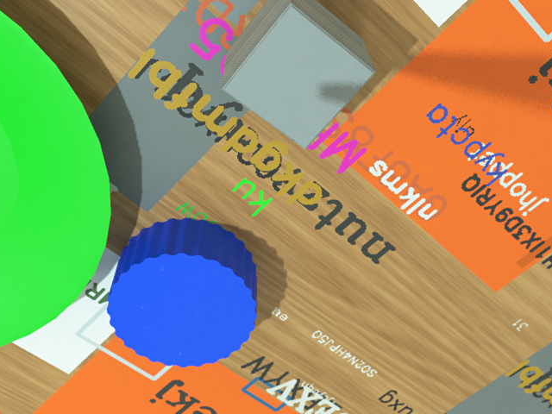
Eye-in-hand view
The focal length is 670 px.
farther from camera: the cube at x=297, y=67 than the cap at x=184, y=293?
No
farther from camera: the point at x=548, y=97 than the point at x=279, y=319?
No
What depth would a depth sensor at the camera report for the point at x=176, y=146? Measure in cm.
25.1 centimetres, roughly.
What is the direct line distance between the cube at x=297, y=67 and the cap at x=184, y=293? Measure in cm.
They're about 10.3 centimetres apart.
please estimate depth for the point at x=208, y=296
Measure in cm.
25.9 centimetres or so.
